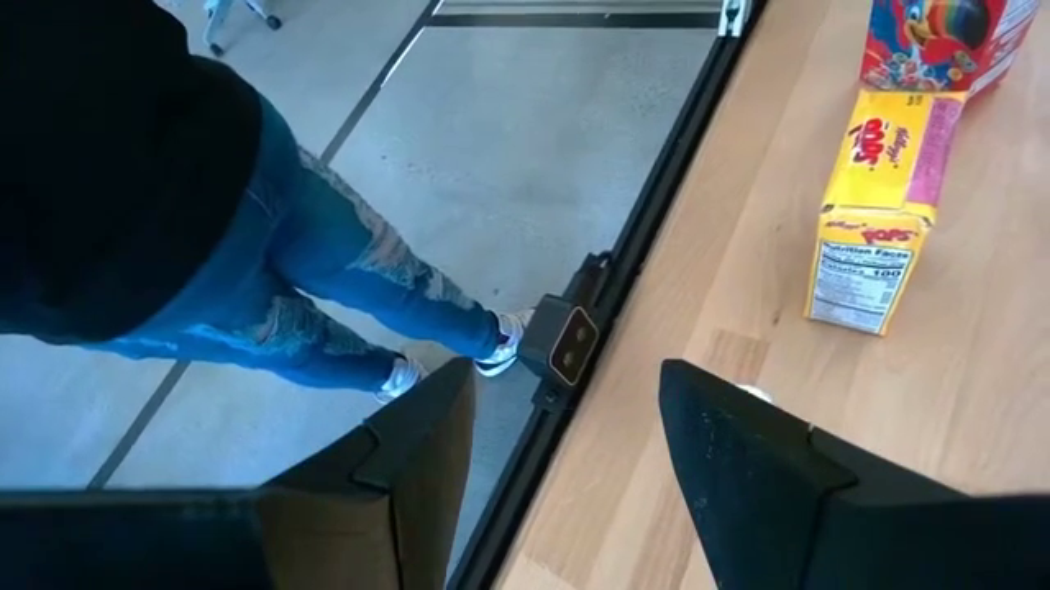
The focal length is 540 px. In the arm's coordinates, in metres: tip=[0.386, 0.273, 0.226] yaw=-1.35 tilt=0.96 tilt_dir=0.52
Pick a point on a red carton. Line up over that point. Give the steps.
Red carton: pixel (942, 46)
Where the gripper would land: (706, 528)
Offset right in the picture ≈ 0.187 m
Offset up in the picture ≈ 0.254 m
Picture right, in the arm's axes = (cos(yaw), sin(yaw)) = (cos(-1.35), sin(-1.35)) = (0.219, -0.976)
Picture up, in the arm's axes = (-sin(yaw), cos(yaw)) = (0.976, 0.219)
Move = offset right × picture right + offset up × picture up = 0.187 × (0.219, -0.976) + 0.254 × (0.976, 0.219) = (0.289, -0.127) m
Goal = tip + move = (0.386, 0.273) + (0.289, -0.127) = (0.675, 0.146) m
Length of the move = √(0.289² + (-0.127)²) = 0.316 m
Lined up before the move (within 0.02 m)? 0.316 ≥ 0.02, so no
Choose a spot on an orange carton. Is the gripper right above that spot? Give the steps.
Orange carton: pixel (883, 187)
Where the gripper would land: (706, 528)
Offset right in the picture ≈ 0.104 m
Offset up in the picture ≈ 0.111 m
Picture right, in the arm's axes = (cos(yaw), sin(yaw)) = (cos(-1.35), sin(-1.35)) = (0.219, -0.976)
Picture up, in the arm's axes = (-sin(yaw), cos(yaw)) = (0.976, 0.219)
Move = offset right × picture right + offset up × picture up = 0.104 × (0.219, -0.976) + 0.111 × (0.976, 0.219) = (0.131, -0.077) m
Goal = tip + move = (0.386, 0.273) + (0.131, -0.077) = (0.517, 0.196) m
Length of the move = √(0.131² + (-0.077)²) = 0.152 m
Lined up (within 0.02 m)? 0.152 ≥ 0.02, so no
